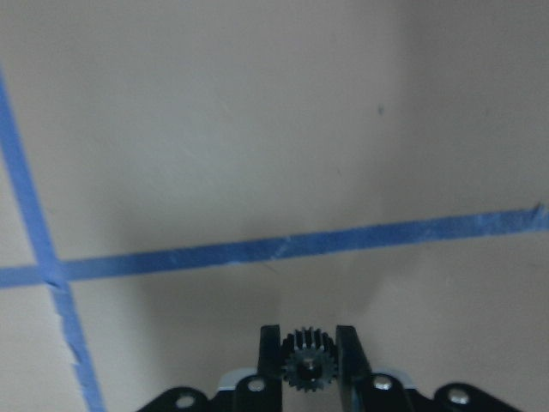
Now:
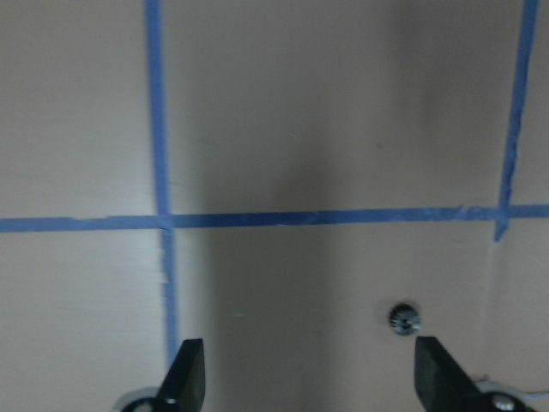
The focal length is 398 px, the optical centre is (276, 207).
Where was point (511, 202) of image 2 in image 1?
out of view
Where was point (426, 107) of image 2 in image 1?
[464, 37]
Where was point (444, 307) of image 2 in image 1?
[518, 370]
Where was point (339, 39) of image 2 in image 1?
out of view
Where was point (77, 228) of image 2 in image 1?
out of view
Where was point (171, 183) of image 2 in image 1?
[51, 212]
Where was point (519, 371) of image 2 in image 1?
out of view
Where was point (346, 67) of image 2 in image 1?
out of view
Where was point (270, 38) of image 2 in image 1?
out of view
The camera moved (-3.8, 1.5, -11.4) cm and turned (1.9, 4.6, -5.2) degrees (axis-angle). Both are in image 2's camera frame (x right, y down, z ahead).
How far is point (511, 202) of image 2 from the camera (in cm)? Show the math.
Match in image 1: out of view, so can't triangulate
Depth ~ 28.6 cm
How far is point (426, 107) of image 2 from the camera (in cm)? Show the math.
Match in image 1: (464, 37)
Lens distortion: small
Corrected for the turn = (464, 37) rotated by (-1.9, -4.6, 5.2) degrees = (437, 73)
Disparity in y = 73 - 107 = -34 px
Pixels from centre = 73 - 207 = -134 px
Depth = (focal length * move down - pixels from centre * move ahead) / disparity = (398 * 1.5 - (-134) * (-11.4)) / (-34) = (597 - 1527.6) / (-34) = -930.6 / (-34) = 27.4 cm
